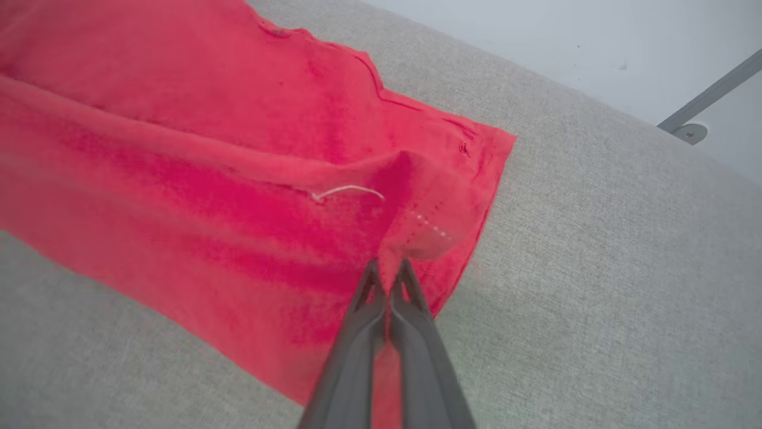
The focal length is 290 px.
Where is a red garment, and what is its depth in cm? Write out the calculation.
Location: (191, 117)
Opposite edges: (140, 301), (291, 30)
Size in pixels = √((291 − 140)² + (301 − 30)²) = 310 px
True size ≈ 20.6 cm
Distance from the camera = focal length × true size / size in pixels = 290 × 20.6 / 310 = 19.3 cm
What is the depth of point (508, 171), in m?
0.216
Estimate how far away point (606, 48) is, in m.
0.364
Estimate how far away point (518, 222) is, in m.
0.200
